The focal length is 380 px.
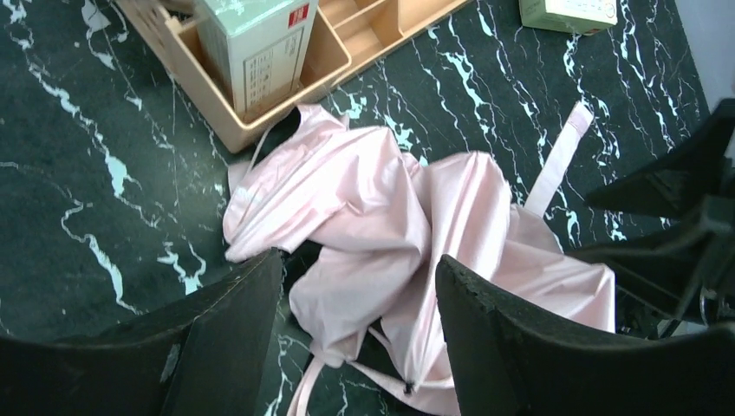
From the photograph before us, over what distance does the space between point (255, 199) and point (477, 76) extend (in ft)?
0.875

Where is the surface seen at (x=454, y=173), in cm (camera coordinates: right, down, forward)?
(5.6, -2.3, 22.3)

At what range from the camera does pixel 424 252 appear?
0.697 ft

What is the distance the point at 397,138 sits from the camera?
0.348m

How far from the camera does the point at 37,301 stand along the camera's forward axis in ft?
0.797

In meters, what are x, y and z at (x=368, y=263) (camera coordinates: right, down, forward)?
(0.005, 0.031, 0.227)

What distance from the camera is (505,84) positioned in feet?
1.309

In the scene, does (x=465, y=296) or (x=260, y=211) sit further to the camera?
(x=260, y=211)

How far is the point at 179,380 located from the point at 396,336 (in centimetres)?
16.3

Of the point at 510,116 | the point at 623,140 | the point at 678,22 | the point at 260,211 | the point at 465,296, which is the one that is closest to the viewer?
the point at 465,296

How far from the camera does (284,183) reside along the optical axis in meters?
0.237

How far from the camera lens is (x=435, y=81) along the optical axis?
1.198 feet

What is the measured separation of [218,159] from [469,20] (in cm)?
28.7

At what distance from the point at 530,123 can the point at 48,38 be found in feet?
1.413

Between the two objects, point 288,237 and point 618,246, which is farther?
point 618,246

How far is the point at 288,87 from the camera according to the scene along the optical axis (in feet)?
0.899

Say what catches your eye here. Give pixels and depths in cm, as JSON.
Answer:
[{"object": "white carton", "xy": [251, 52], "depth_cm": 19.6}]

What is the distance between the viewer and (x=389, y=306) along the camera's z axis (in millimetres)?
224
